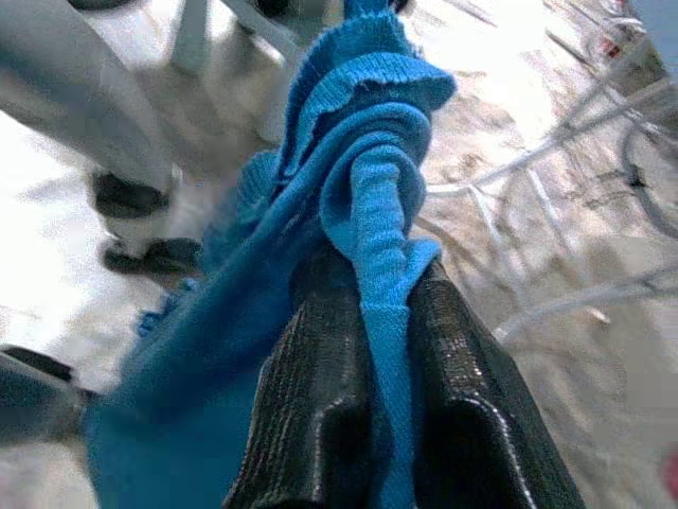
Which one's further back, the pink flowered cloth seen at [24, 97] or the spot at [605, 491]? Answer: not visible
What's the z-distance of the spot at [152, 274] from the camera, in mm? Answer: 819
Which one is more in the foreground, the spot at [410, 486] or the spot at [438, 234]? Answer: spot at [410, 486]
